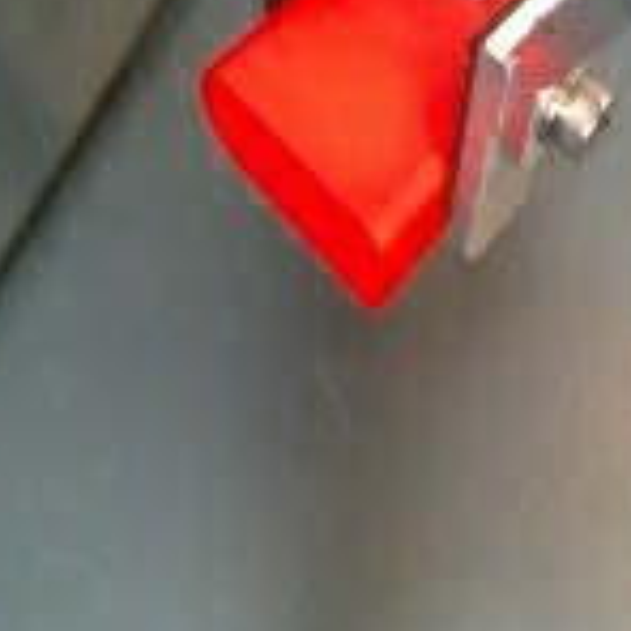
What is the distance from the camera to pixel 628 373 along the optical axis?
0.580ft

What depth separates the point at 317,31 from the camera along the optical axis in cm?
14.7

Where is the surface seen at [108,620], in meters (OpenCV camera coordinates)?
(-0.046, 0.050, 0.153)

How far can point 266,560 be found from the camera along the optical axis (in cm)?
15.8

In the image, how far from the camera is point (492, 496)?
6.47 inches

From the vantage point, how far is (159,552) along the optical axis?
0.159 meters

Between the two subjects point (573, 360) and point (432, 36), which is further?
point (573, 360)

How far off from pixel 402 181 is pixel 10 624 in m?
0.112

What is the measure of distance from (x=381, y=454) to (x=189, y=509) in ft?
0.155

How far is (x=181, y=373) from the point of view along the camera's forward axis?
0.176 m

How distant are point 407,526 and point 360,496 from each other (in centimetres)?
1.2

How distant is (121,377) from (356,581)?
7.1 centimetres

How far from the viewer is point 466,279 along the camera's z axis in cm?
18.7

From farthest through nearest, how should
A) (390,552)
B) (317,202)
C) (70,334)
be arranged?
(70,334) > (390,552) > (317,202)

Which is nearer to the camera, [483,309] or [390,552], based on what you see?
[390,552]

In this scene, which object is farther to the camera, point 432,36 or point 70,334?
point 70,334

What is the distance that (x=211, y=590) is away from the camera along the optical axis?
156 millimetres

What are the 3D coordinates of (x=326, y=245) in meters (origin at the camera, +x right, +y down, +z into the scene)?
(0.002, -0.011, 0.141)

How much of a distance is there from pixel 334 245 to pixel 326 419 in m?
0.045

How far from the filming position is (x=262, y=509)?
163 millimetres

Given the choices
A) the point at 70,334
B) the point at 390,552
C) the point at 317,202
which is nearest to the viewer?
the point at 317,202

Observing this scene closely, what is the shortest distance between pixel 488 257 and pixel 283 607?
0.298ft

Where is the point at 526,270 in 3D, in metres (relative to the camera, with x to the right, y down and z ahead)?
(0.060, -0.010, 0.189)
